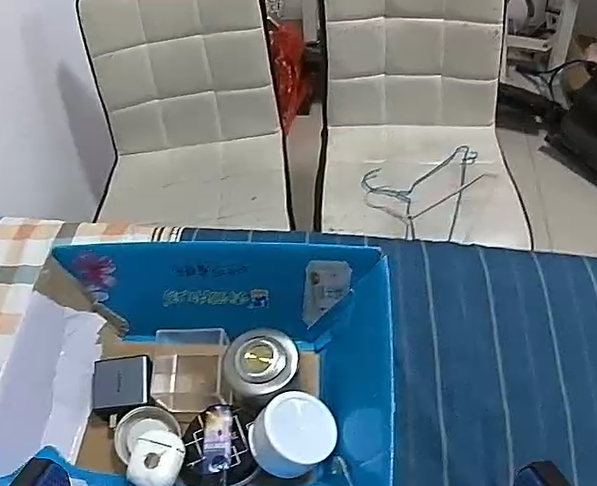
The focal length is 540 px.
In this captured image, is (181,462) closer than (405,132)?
Yes

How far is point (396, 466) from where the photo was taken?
44.8 centimetres

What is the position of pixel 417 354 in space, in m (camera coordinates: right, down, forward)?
(0.118, 0.109, 0.516)

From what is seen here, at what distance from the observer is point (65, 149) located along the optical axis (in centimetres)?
125.2

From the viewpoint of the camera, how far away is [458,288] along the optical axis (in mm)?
562

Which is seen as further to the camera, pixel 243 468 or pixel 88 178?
pixel 88 178

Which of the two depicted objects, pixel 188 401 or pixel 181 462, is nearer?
pixel 181 462

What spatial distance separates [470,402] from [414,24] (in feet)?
2.72

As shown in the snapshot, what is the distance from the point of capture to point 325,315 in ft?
1.66

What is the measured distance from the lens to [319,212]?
1041 mm

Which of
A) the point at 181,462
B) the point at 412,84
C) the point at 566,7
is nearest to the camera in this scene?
the point at 181,462

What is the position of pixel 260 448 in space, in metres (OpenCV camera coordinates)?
(-0.031, 0.165, 0.413)

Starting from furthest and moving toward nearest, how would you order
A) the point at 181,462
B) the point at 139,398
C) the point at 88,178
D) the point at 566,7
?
the point at 566,7
the point at 88,178
the point at 139,398
the point at 181,462

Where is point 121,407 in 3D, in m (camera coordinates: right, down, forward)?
(-0.166, 0.150, 0.467)

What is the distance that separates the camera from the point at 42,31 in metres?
1.08

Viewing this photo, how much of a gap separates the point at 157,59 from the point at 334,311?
0.82 metres

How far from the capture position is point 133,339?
0.54 metres

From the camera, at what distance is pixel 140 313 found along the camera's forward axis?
1.737ft

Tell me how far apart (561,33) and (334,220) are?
1.41 meters

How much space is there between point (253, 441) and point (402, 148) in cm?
86.2

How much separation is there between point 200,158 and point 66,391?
78.8 cm

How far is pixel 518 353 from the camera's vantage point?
50.9cm

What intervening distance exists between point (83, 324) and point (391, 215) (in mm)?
659
